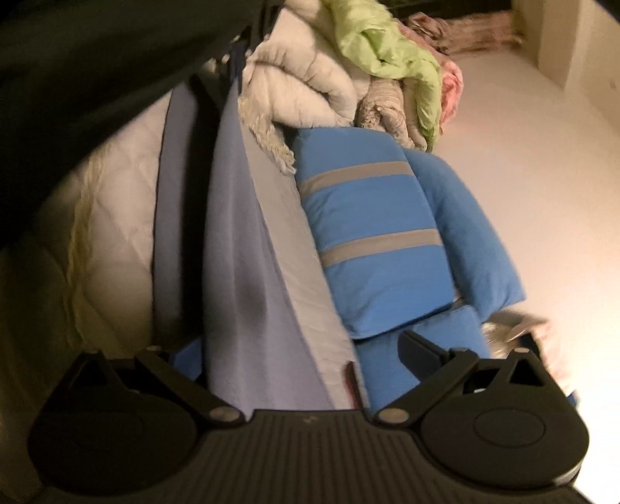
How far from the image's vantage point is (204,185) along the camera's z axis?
21.8 cm

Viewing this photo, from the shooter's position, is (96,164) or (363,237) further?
(363,237)

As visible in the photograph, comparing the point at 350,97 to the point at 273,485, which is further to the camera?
the point at 350,97

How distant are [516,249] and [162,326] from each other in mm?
1134

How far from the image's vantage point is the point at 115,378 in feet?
0.199

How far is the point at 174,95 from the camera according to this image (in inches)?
9.18

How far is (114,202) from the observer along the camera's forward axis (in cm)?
13.7

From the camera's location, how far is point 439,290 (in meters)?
0.647

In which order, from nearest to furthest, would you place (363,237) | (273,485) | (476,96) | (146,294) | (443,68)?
(273,485)
(146,294)
(363,237)
(443,68)
(476,96)

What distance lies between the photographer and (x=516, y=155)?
0.963m

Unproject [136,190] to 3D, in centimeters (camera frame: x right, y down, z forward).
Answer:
(-10.8, -4.6, 15.4)

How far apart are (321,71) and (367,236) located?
429mm

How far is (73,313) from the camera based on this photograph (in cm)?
9.5

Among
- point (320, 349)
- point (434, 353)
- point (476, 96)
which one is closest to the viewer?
point (434, 353)

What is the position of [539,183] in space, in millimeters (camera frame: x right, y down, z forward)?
(983, -336, 890)

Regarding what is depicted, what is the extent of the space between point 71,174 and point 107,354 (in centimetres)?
10.6

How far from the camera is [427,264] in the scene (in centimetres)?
65.4

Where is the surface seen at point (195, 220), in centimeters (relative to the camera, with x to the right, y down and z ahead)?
(-7.8, -3.0, 18.9)

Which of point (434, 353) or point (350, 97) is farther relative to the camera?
point (350, 97)

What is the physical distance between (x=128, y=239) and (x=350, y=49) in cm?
64.3

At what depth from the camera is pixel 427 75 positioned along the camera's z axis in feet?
2.188

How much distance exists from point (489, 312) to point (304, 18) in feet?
2.948

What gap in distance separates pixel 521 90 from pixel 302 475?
1.824 metres
